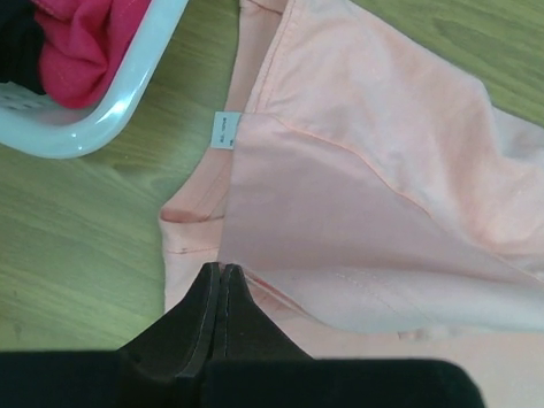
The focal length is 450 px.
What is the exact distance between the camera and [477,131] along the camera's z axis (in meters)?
0.29

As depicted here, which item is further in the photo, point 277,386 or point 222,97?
point 222,97

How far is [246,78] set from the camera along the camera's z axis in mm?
298

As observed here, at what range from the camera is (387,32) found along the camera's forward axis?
0.959ft

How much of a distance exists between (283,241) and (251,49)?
12.7 cm

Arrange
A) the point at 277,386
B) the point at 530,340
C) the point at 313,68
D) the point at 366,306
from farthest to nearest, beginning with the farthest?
the point at 530,340 → the point at 313,68 → the point at 366,306 → the point at 277,386

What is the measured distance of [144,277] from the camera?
0.30 metres

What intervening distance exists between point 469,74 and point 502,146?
2.22 inches

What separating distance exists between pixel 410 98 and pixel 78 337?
272 millimetres

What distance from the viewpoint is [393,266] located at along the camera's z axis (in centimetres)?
28.7

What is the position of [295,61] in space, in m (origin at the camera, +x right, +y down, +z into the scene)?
(0.014, -0.087, 0.279)

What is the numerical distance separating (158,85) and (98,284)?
0.14 meters

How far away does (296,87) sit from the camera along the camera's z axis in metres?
0.28

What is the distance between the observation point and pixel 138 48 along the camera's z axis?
0.624 feet

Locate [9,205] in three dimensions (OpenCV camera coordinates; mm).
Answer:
(-176, 1, 290)

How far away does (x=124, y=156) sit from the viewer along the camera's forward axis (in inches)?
11.63

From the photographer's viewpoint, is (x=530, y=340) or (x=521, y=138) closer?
(x=521, y=138)

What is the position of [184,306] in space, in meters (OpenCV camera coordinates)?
(-0.020, 0.024, 0.104)

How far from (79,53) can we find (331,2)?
0.511ft

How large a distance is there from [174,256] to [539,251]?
0.24 m

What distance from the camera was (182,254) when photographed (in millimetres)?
296

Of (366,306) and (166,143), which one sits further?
(166,143)

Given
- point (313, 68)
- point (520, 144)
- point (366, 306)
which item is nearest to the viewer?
point (366, 306)
